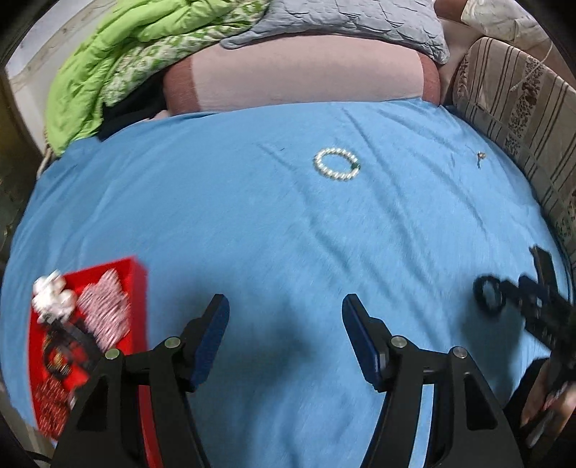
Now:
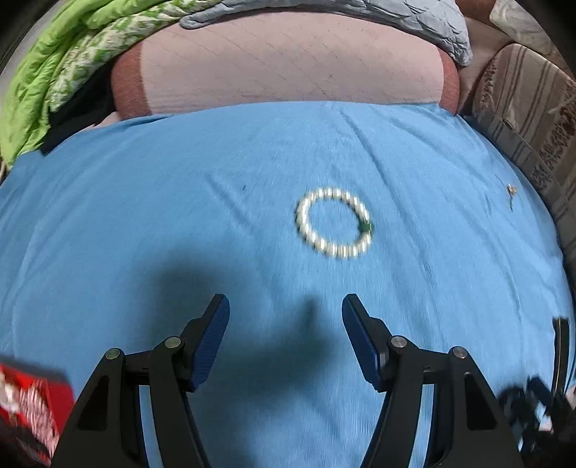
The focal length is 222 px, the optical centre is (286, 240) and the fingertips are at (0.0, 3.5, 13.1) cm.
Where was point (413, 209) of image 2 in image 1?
[387, 159]
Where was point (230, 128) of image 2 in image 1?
[267, 119]
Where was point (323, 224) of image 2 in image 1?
[330, 164]
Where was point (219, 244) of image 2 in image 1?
[270, 176]
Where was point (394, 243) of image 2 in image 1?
[373, 173]
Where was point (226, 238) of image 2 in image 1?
[274, 172]
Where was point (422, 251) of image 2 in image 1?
[393, 179]
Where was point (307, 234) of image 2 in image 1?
[321, 169]
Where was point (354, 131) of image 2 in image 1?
[350, 119]
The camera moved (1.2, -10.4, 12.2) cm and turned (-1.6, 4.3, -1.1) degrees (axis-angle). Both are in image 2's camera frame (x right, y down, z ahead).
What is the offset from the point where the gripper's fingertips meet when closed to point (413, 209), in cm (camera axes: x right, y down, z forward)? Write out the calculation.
Match in image 1: (387, 159)
Lens distortion: too large to triangulate
Depth ≈ 19.9 cm
Right of the camera ≈ 13.0 cm
Down from the camera ≈ -3.2 cm
From the fingertips = (right, down, depth) - fingertips = (13.0, -3.2, 19.9) - (0.0, 3.5, 13.1) = (13.0, -6.7, 6.8) cm
Between the fingers? no
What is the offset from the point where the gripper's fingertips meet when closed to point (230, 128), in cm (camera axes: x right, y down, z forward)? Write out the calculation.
Match in image 1: (267, 119)
Lens distortion: too large to triangulate
Depth ≈ 26.4 cm
Right of the camera ≈ -7.5 cm
Down from the camera ≈ -15.0 cm
From the fingertips = (right, down, depth) - fingertips = (-7.5, -15.0, 26.4) - (0.0, 3.5, 13.1) = (-7.5, -18.5, 13.3) cm
Between the fingers? no
